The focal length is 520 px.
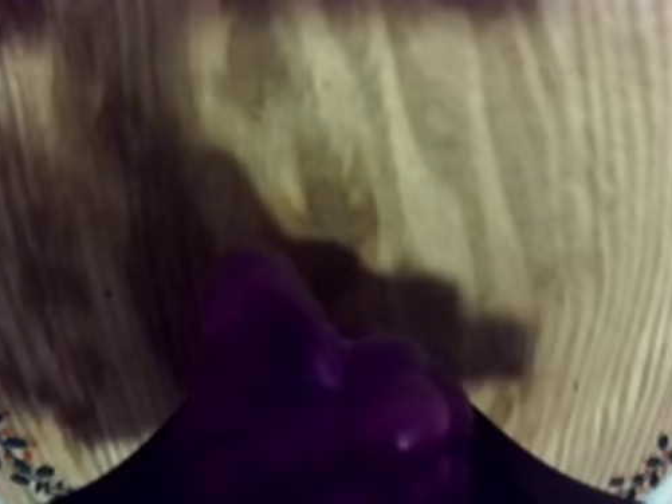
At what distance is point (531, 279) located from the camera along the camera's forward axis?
0.456ft

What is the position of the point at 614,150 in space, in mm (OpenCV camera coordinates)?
(76, -27, 125)

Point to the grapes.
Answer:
[325,397]

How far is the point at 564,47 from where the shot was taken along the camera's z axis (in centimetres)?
11.3

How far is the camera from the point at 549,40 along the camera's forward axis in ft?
0.366

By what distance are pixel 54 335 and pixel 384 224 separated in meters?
0.100

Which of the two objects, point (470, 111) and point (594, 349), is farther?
point (594, 349)

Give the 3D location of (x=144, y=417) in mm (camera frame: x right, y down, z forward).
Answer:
(-60, 52, 150)

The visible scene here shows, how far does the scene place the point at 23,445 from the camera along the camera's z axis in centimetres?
15.3

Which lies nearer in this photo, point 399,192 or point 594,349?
point 399,192

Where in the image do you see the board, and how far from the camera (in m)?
[467,161], 0.124 m

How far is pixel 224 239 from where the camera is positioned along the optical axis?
0.418ft

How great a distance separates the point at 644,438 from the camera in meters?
0.171

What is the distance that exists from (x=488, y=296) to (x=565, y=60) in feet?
0.220

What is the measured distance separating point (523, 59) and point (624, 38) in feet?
0.102

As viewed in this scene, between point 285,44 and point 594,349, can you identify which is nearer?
point 285,44

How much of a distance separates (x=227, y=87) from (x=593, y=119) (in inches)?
3.65

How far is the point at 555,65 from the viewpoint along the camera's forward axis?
0.376 ft

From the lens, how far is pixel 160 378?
0.144 metres
